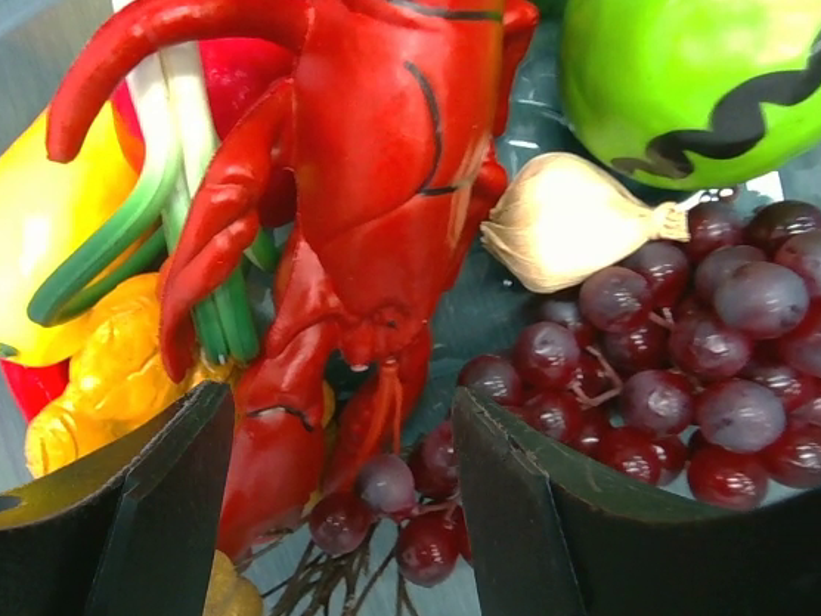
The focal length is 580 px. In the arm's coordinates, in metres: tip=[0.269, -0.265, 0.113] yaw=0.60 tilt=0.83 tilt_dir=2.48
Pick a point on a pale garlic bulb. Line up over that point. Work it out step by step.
Pale garlic bulb: at (567, 222)
Spot straight below the gripper: (373, 378)
Offset right in the image ~ 0.055 m
Offset up in the image ~ 0.047 m
Image right, in the arm's axes = (cos(yaw), sin(yaw)) = (cos(0.60), sin(0.60)) = (0.825, 0.565)
Image up, in the arm's axes = (-sin(yaw), cos(yaw)) = (-0.565, 0.825)
Move = offset right * image right + offset up * image up = 0.055 * (0.825, 0.565) + 0.047 * (-0.565, 0.825) = (0.019, 0.070) m
Target = tip + move = (0.269, -0.265) + (0.019, 0.070) = (0.288, -0.195) m
Distance to move = sqrt(0.019**2 + 0.070**2) = 0.073 m
Lined up to begin with (within 0.02 m)? 0.073 >= 0.02, so no
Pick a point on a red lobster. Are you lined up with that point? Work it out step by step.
Red lobster: at (383, 148)
Spot straight below the gripper: (373, 378)
Offset right in the image ~ 0.016 m
Offset up in the image ~ 0.058 m
Image right, in the arm's axes = (cos(yaw), sin(yaw)) = (cos(0.60), sin(0.60)) = (0.825, 0.565)
Image up, in the arm's axes = (-sin(yaw), cos(yaw)) = (-0.565, 0.825)
Move = offset right * image right + offset up * image up = 0.016 * (0.825, 0.565) + 0.058 * (-0.565, 0.825) = (-0.020, 0.057) m
Target = tip + move = (0.269, -0.265) + (-0.020, 0.057) = (0.249, -0.208) m
Distance to move = sqrt((-0.020)**2 + 0.057**2) = 0.060 m
Lined up (within 0.02 m)? 0.060 >= 0.02, so no
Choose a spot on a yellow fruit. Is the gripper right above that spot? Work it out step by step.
Yellow fruit: at (21, 237)
Spot straight below the gripper: (373, 378)
Offset right in the image ~ -0.099 m
Offset up in the image ~ 0.043 m
Image right, in the arm's axes = (cos(yaw), sin(yaw)) = (cos(0.60), sin(0.60)) = (0.825, 0.565)
Image up, in the arm's axes = (-sin(yaw), cos(yaw)) = (-0.565, 0.825)
Move = offset right * image right + offset up * image up = -0.099 * (0.825, 0.565) + 0.043 * (-0.565, 0.825) = (-0.106, -0.020) m
Target = tip + move = (0.269, -0.265) + (-0.106, -0.020) = (0.163, -0.285) m
Distance to move = sqrt((-0.106)**2 + (-0.020)**2) = 0.108 m
Lined up (within 0.02 m)? 0.108 >= 0.02, so no
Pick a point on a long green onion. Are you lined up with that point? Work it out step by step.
Long green onion: at (177, 164)
Spot straight below the gripper: (373, 378)
Offset right in the image ~ -0.024 m
Offset up in the image ~ 0.054 m
Image right, in the arm's axes = (cos(yaw), sin(yaw)) = (cos(0.60), sin(0.60)) = (0.825, 0.565)
Image up, in the arm's axes = (-sin(yaw), cos(yaw)) = (-0.565, 0.825)
Move = offset right * image right + offset up * image up = -0.024 * (0.825, 0.565) + 0.054 * (-0.565, 0.825) = (-0.050, 0.031) m
Target = tip + move = (0.269, -0.265) + (-0.050, 0.031) = (0.219, -0.234) m
Distance to move = sqrt((-0.050)**2 + 0.031**2) = 0.059 m
Lined up (within 0.02 m)? 0.059 >= 0.02, so no
